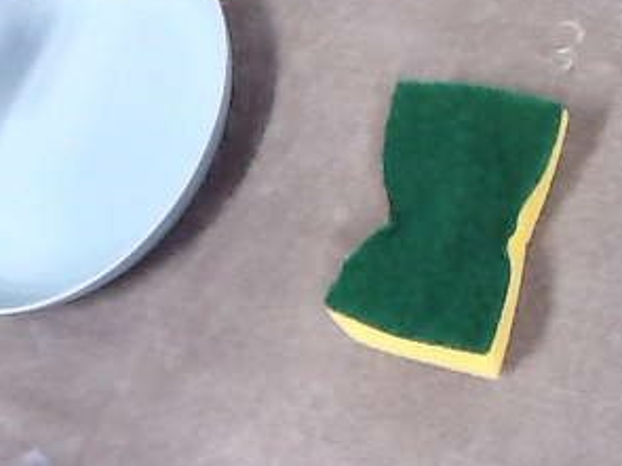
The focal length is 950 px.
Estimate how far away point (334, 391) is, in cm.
37.5
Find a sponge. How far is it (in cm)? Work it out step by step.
Pixel: (429, 289)
Edge pixels: (407, 357), (481, 87)
Span in the image = √((481 − 407)² + (357 − 87)²) = 280 px
Physical span ≈ 10.3 cm
Distance from the camera = focal length × physical span / span in the image = 950 × 10.3 / 280 = 34.9 cm
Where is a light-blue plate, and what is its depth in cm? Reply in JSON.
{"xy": [22, 184], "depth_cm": 46.1}
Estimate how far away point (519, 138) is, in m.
0.342
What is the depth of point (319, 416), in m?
0.375
